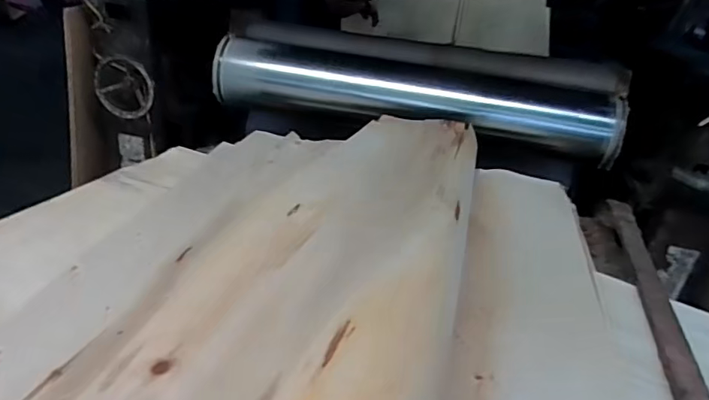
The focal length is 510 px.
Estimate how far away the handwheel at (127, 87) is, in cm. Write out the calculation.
Edge pixels: (123, 55), (123, 119)
True size ≈ 16.4 cm
Size in the image = 119 - 55 = 64 px
Depth = focal length × true size / size in the image = 510 × 16.4 / 64 = 130.7 cm
